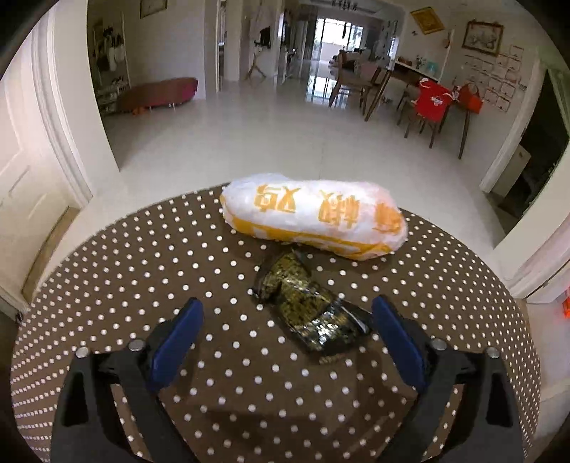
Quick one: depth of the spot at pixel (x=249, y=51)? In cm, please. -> 279.3 cm.
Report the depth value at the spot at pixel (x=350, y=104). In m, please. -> 2.576 m.
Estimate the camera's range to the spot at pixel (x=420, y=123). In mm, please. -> 2481 mm.
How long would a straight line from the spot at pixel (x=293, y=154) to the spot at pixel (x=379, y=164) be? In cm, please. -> 70.7 cm.
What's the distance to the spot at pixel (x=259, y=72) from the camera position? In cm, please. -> 312.2 cm.
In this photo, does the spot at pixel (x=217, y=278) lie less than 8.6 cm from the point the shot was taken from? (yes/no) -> No.
